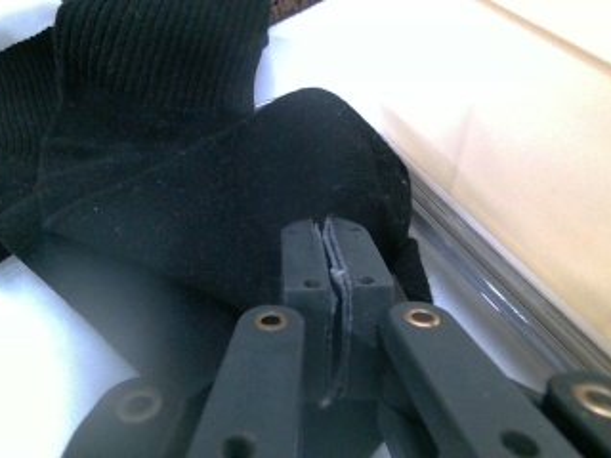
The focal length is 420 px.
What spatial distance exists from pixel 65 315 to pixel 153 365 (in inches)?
2.32

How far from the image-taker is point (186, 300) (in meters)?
0.106

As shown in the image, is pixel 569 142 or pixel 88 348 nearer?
pixel 569 142

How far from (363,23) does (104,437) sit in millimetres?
207

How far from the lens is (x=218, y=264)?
10.9 centimetres

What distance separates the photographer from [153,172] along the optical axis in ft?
0.446

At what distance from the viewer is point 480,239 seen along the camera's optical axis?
136 millimetres

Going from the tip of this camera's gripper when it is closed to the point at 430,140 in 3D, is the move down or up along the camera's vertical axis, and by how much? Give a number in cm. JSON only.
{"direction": "up", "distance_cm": 3.7}

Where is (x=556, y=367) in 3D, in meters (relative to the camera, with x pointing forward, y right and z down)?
(0.116, 0.068, 0.038)

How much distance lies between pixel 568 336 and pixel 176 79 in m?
0.164

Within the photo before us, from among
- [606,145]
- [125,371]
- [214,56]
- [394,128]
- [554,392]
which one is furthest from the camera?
[214,56]

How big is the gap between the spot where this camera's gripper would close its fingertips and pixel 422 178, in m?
0.059

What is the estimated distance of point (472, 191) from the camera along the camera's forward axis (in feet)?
0.428

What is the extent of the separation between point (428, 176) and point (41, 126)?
158 millimetres

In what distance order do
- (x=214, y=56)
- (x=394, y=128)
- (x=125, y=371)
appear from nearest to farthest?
(x=125, y=371)
(x=394, y=128)
(x=214, y=56)

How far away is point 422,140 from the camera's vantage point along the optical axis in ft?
0.458

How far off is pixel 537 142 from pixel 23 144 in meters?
0.182

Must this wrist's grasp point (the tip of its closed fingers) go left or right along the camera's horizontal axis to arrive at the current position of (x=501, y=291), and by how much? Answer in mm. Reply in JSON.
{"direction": "right", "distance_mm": 56}

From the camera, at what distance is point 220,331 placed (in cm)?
9.8

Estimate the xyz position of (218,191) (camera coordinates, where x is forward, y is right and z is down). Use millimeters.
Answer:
(130, -28, -12)

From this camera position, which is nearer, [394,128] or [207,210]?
[207,210]

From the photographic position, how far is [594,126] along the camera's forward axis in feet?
0.268

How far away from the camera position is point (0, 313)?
0.138 meters

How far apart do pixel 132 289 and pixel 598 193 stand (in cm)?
11.3

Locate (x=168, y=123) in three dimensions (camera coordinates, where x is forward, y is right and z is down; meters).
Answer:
(0.165, -0.055, -0.043)

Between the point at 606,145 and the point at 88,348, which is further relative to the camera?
the point at 88,348

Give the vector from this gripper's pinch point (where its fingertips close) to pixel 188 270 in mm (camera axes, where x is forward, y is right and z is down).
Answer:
(-4, -34, 3)
